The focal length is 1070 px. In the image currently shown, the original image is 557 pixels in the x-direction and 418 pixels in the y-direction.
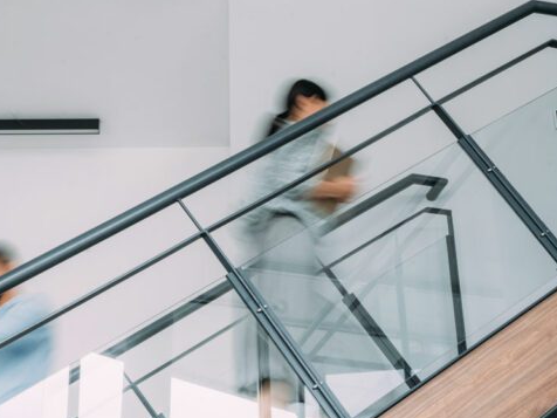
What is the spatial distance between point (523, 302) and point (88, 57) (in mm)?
3398

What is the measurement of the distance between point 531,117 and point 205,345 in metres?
1.47

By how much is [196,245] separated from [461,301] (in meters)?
0.89

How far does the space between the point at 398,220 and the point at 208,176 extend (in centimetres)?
64

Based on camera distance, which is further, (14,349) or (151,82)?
(151,82)

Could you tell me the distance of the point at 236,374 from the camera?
3106 millimetres

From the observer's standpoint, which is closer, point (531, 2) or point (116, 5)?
point (531, 2)

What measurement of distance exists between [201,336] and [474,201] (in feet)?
3.50

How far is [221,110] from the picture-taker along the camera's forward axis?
6.58 metres

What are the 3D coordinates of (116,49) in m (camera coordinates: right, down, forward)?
(-0.91, -0.90, 5.99)

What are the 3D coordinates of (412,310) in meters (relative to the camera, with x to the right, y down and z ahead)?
(0.42, 0.32, 3.34)

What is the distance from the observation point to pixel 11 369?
2986mm

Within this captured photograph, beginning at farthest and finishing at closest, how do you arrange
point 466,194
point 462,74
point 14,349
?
point 462,74 → point 466,194 → point 14,349

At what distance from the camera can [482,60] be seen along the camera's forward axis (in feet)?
18.1

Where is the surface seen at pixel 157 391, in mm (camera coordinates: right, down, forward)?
(-347, 522, 3034)

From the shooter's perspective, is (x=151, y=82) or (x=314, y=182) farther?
(x=151, y=82)

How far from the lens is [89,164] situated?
6.83 metres

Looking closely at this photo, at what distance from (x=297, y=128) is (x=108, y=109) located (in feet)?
10.4

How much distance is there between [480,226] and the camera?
3529 mm

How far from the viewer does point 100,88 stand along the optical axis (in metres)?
6.33

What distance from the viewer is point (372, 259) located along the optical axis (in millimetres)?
3399

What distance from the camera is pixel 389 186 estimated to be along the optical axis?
3.60 meters

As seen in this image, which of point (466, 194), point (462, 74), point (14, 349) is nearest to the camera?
point (14, 349)
